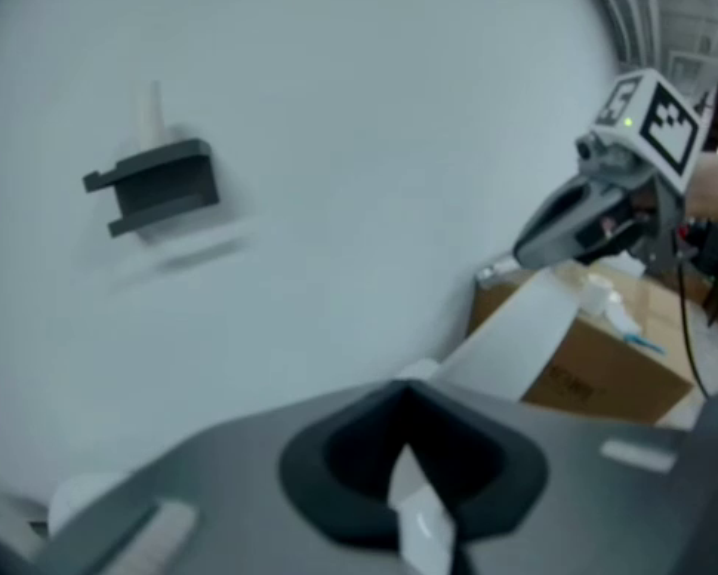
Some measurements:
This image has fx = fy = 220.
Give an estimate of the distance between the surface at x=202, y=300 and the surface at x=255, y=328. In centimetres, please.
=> Approximately 12.3 centimetres.
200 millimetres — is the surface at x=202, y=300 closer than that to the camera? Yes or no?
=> No.
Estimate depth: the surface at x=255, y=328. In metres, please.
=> Approximately 0.470 metres.
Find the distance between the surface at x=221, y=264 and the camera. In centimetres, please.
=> Approximately 38.6 centimetres.
